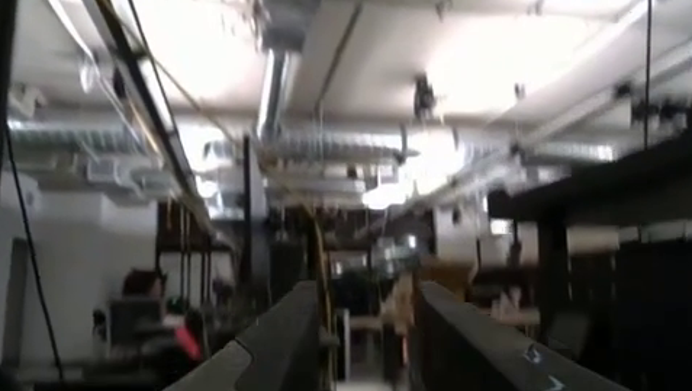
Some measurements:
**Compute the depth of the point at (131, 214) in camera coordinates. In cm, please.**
about 486.1 centimetres

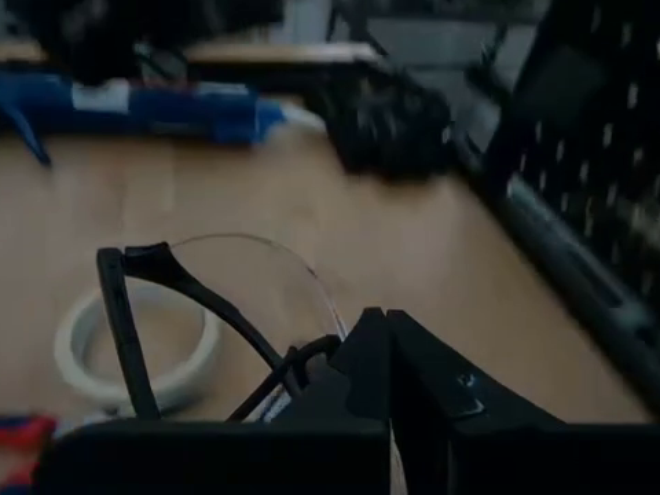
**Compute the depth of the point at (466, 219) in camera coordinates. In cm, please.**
about 43.7 centimetres

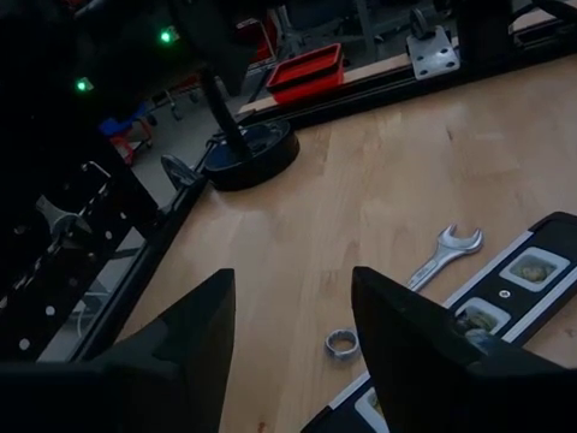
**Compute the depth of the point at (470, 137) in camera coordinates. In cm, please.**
about 39.9 centimetres

